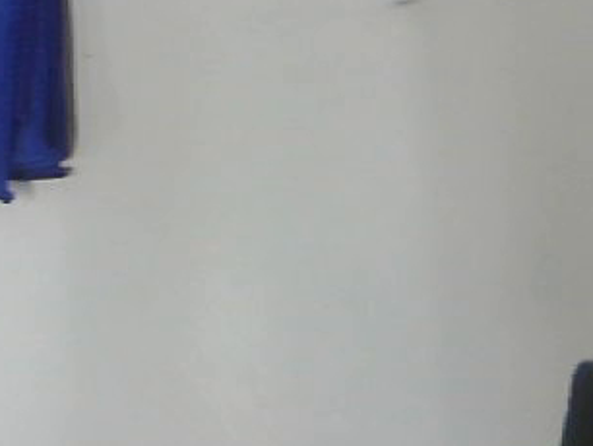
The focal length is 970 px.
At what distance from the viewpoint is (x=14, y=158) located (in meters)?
0.419

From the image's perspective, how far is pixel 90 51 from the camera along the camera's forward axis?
16.86 inches

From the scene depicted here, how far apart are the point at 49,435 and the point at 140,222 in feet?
0.340

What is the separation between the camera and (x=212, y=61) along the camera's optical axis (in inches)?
16.41

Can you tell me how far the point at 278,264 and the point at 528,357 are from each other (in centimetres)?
10.4

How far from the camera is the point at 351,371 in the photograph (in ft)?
1.316

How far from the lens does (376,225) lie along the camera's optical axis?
0.401 metres

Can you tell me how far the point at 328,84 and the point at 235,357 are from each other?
0.398 ft

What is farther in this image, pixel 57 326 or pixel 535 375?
pixel 57 326

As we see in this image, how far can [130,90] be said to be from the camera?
424 millimetres

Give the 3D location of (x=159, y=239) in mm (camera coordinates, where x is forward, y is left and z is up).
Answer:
(419, 59, -7)

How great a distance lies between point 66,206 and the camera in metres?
0.428

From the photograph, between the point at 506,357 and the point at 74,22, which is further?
the point at 74,22

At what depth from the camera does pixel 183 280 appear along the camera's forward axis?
416mm

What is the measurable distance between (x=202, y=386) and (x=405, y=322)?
0.295 ft

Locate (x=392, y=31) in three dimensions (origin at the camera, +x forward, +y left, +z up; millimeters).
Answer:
(402, -39, 78)

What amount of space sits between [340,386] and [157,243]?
3.86 inches

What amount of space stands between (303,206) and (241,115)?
1.88 inches

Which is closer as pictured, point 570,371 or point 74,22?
point 570,371

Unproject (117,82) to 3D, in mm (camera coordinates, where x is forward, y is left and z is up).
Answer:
(425, 80, 63)

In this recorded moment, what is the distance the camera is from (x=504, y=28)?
0.394 meters
